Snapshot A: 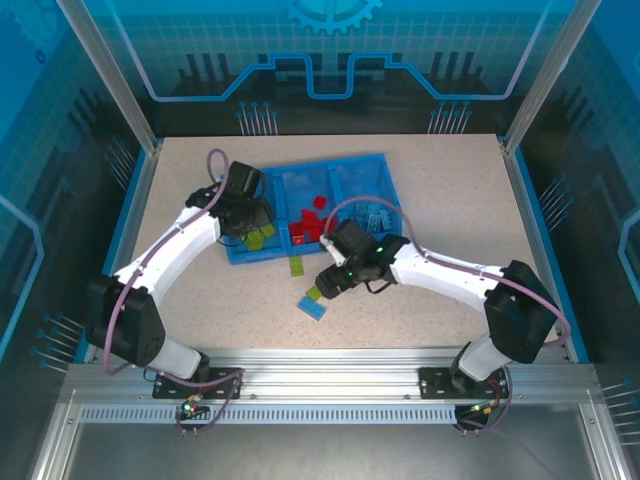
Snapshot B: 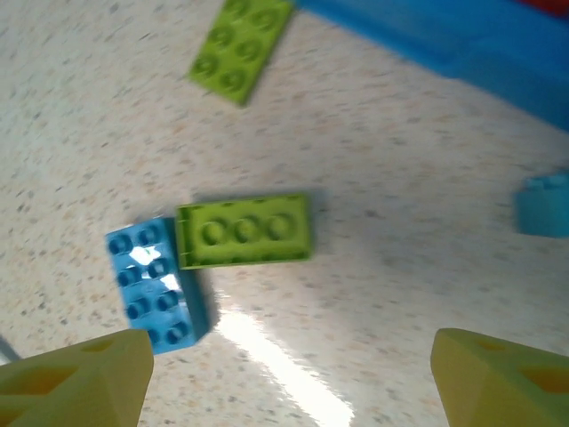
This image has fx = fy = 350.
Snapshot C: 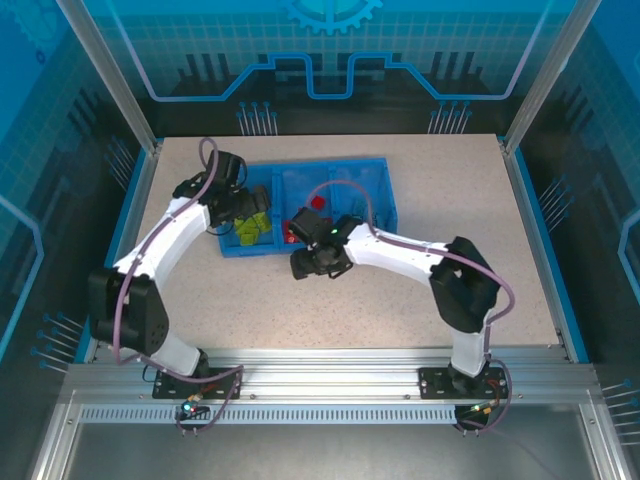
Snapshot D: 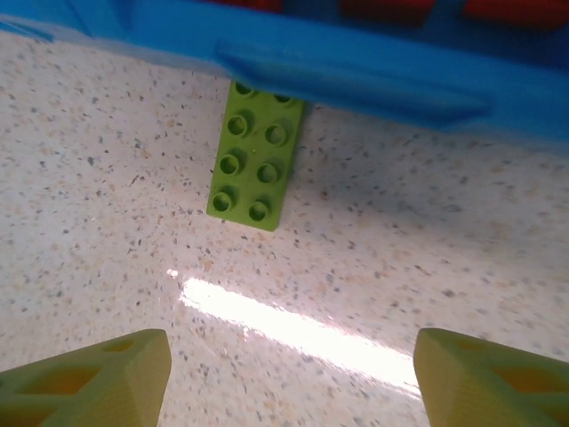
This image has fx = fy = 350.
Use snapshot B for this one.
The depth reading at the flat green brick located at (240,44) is 0.166 metres.
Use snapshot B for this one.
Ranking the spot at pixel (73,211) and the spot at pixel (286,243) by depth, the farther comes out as the spot at pixel (73,211).
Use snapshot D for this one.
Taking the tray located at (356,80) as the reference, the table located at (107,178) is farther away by 0.075 metres.
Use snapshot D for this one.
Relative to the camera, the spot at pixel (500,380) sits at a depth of 0.063 metres.
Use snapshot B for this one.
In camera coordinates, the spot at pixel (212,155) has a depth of 0.181 metres.
